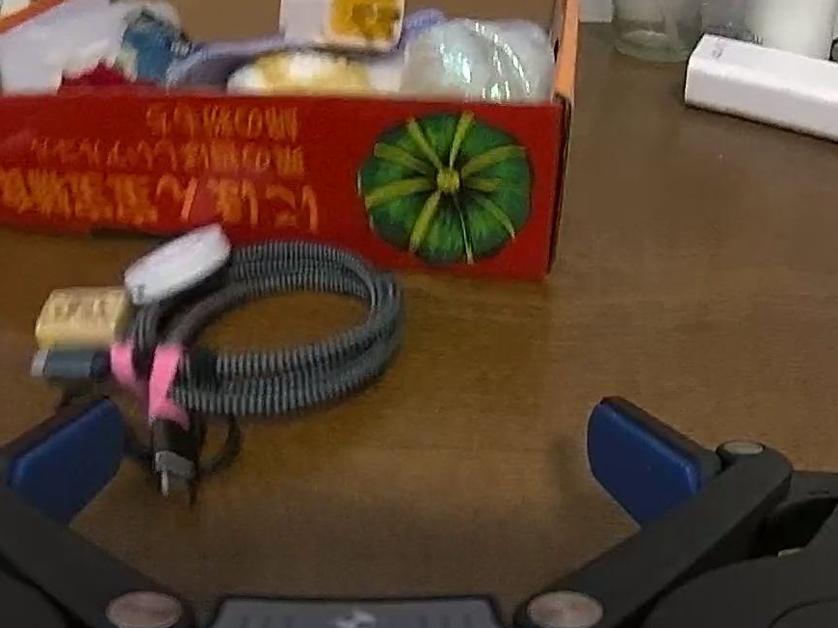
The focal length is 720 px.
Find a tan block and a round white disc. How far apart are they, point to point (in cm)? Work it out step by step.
Tan block: pixel (83, 315), depth ≈ 23.2 cm
Round white disc: pixel (179, 265), depth ≈ 24.3 cm
Difference in the image plane ≈ 3.6 cm
Depth difference = 24.3 - 23.2 = 1.1 cm
Distance = √(difference in the image plane² + depth difference²) = √(3.6² + 1.1²) = 3.8 cm
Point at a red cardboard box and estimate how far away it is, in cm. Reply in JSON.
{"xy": [184, 173], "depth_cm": 26.3}
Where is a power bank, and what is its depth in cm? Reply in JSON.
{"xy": [805, 96], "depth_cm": 33.3}
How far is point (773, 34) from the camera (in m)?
0.39
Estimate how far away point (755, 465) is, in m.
0.08
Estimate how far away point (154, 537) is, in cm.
17.3
